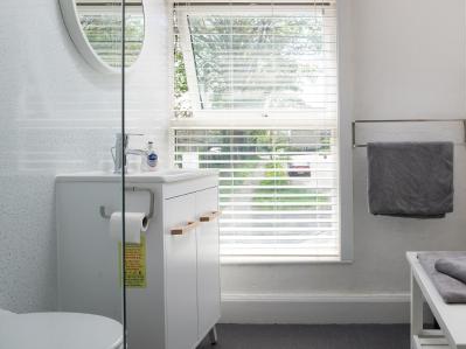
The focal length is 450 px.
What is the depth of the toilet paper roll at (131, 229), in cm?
124.3
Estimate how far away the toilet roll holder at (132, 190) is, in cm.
163.2
